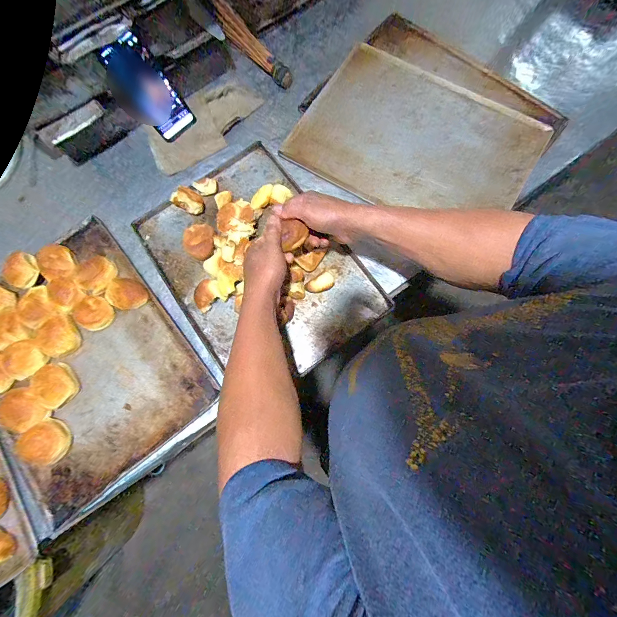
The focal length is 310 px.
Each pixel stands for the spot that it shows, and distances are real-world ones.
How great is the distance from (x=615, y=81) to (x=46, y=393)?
127.5 centimetres

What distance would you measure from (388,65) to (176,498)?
1.655m

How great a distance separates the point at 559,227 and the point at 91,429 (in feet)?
2.385

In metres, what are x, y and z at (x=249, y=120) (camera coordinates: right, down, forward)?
(-0.128, -0.409, 0.669)

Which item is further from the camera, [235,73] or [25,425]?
[235,73]

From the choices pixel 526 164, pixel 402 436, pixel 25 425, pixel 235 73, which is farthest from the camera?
pixel 235 73

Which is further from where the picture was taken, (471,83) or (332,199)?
(471,83)

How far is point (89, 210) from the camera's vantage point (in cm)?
62.6

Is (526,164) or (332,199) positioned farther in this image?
(526,164)

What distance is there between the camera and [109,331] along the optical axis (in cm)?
56.7

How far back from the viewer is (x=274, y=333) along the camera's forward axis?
0.385 metres

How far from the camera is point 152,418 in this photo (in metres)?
0.526

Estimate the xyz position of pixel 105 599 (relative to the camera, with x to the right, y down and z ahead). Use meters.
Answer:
(-0.697, 1.000, 1.057)

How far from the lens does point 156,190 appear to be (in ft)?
2.076

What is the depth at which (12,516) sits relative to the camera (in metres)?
0.486

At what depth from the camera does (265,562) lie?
0.211 m

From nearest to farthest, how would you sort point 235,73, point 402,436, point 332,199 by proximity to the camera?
point 402,436, point 332,199, point 235,73

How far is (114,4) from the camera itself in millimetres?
449

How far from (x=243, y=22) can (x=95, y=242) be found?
0.580 m

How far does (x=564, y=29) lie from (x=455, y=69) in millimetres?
286

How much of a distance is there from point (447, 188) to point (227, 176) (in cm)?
44.8

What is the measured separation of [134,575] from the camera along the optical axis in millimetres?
1138

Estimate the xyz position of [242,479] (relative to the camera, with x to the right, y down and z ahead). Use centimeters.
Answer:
(-5.7, 14.9, 26.8)
